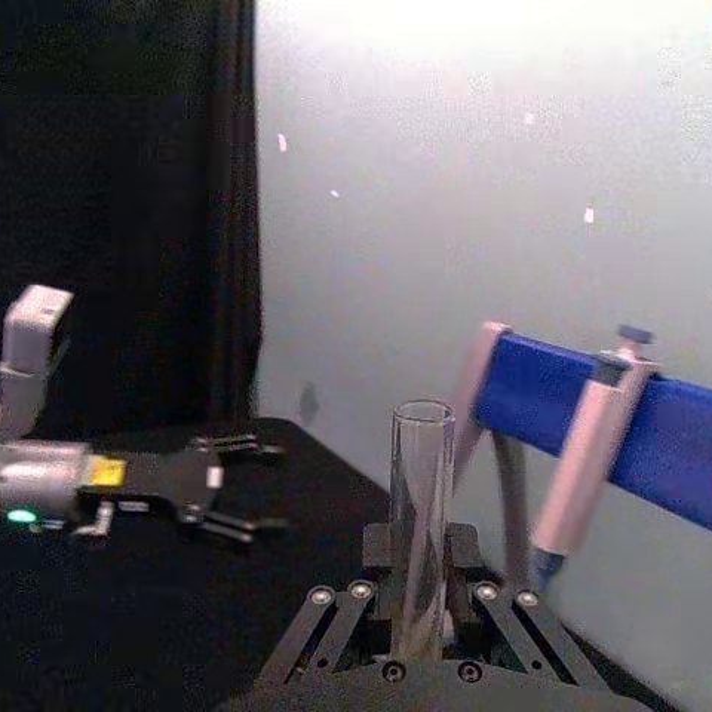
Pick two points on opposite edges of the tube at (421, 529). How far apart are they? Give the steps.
Actual size: about 1.3 cm
Endpoints: (391, 529), (444, 530)
Size in pixels = sqrt((444 - 391)^2 + (530 - 529)^2) = 53 px
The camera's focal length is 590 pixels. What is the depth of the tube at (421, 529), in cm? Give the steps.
Depth = focal length * actual size / size in pixels = 590 * 1.3 / 53 = 14.5 cm
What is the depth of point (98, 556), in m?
0.56
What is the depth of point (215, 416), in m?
1.08
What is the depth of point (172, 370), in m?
1.06
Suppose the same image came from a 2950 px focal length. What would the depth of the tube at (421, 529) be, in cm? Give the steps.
Depth = focal length * actual size / size in pixels = 2950 * 1.3 / 53 = 72.4 cm
